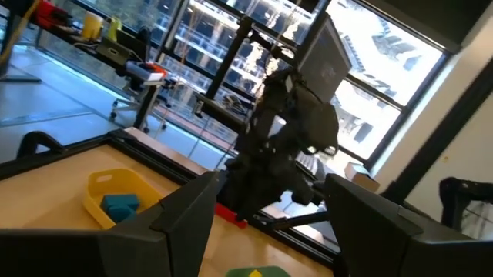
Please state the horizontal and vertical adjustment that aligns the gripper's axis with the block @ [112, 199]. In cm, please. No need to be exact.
Left: 26 cm, down: 20 cm.
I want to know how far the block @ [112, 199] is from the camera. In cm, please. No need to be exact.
Approximately 45 cm.
